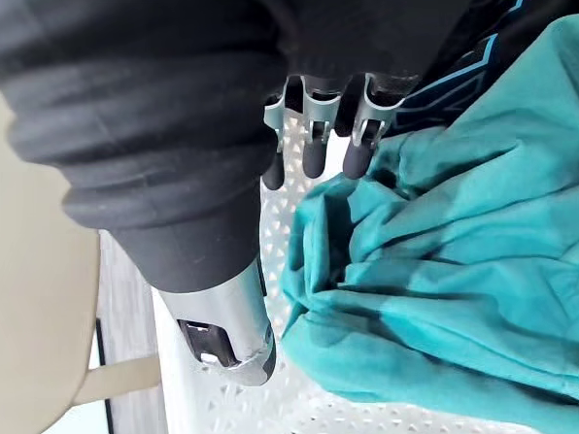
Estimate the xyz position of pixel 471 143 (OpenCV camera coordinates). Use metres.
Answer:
(0.086, -0.035, 0.144)

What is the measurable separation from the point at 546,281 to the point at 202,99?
0.157m

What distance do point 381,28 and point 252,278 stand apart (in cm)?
6.3

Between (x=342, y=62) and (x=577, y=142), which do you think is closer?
(x=342, y=62)

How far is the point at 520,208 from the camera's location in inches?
5.14

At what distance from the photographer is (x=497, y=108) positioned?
0.137m

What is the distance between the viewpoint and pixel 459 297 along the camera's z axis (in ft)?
0.445

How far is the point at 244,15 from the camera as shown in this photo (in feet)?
0.153

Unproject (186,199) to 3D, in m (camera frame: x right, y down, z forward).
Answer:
(-0.018, -0.003, 0.050)

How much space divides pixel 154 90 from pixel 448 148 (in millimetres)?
147

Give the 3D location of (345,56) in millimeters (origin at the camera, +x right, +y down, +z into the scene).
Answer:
(14, -39, 74)

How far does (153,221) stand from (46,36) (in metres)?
0.029

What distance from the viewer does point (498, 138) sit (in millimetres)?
137

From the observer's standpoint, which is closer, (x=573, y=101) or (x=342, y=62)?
(x=342, y=62)

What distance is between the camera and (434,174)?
15.5cm

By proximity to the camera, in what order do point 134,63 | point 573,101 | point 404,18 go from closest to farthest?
1. point 134,63
2. point 404,18
3. point 573,101

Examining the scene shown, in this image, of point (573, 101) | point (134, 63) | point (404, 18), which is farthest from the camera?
point (573, 101)

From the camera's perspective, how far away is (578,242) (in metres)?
0.128

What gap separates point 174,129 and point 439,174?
144mm

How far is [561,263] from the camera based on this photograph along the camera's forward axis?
0.130 metres

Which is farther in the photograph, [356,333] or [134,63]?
[356,333]

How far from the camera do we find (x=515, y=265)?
0.131m

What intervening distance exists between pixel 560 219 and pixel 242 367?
0.141 meters
